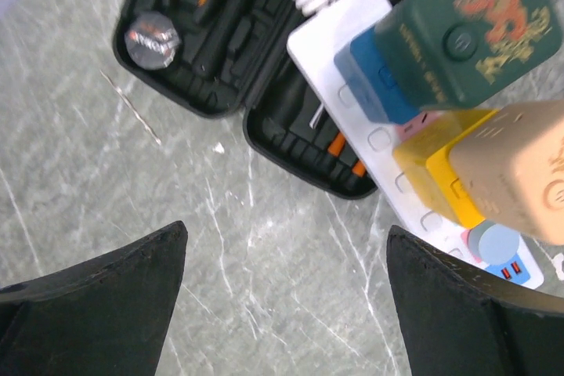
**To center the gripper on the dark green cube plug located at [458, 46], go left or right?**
Right

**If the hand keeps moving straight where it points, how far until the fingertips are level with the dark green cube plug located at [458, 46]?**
0.05 metres

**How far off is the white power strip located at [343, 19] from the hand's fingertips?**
0.19 metres

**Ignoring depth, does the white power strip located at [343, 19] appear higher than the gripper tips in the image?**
Yes

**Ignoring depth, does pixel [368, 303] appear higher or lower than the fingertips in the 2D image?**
Lower

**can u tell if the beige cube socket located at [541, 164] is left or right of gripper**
Right

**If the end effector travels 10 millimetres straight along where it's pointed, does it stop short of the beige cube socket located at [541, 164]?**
Yes

